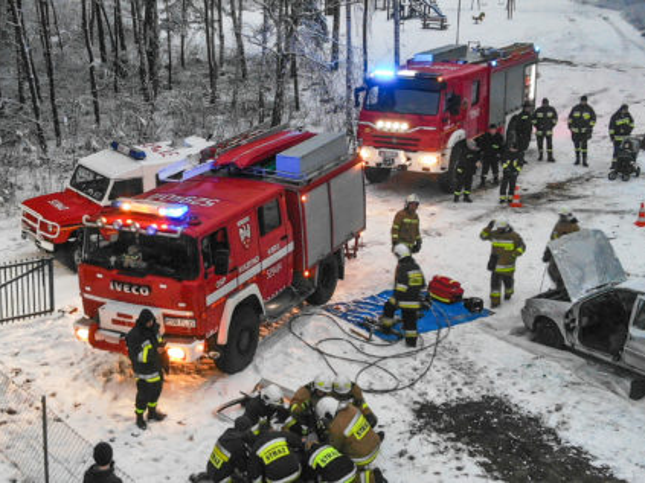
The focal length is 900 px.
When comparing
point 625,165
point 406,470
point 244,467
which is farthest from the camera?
point 625,165

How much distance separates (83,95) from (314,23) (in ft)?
29.6

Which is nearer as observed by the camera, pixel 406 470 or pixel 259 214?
pixel 406 470

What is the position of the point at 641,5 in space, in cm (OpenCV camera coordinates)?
(1799, -1338, 5212)

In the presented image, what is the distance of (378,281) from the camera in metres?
15.3

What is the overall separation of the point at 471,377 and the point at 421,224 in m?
6.96

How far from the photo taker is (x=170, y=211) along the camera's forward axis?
1066 centimetres

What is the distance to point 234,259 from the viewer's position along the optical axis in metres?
11.2

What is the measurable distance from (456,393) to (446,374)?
55cm

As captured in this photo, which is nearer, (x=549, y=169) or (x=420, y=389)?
(x=420, y=389)

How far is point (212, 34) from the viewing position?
1411 inches

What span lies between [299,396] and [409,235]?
6199 millimetres

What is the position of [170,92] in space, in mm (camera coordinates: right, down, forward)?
(-5720, -5602, 33434)

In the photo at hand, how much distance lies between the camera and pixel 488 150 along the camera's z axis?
20830mm

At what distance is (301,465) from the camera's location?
8081 millimetres

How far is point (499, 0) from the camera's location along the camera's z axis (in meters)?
55.2

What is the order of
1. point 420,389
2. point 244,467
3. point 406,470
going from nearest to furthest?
point 244,467
point 406,470
point 420,389

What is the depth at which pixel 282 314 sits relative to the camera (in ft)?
42.5

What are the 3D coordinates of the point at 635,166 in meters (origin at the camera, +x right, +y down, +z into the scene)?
(7.39, -1.77, 21.83)

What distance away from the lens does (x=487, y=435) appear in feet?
34.3

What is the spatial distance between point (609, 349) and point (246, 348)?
4.68 meters

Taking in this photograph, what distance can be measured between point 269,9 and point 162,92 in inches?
345
